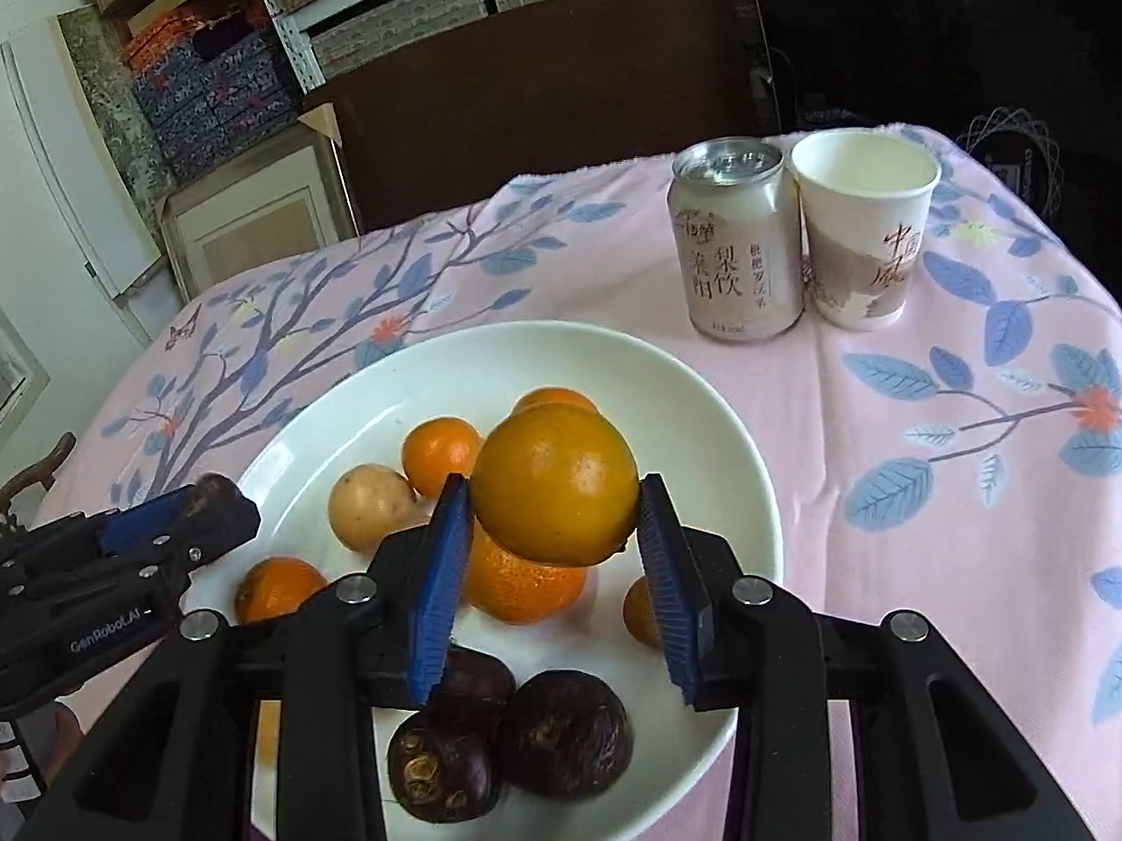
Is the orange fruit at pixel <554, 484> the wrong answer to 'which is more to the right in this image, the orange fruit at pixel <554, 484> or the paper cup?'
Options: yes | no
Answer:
yes
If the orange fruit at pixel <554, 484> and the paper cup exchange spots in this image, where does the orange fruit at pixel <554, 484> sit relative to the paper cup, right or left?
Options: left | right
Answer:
right
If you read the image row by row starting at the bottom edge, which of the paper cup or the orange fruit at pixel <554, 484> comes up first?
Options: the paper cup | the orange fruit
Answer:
the orange fruit
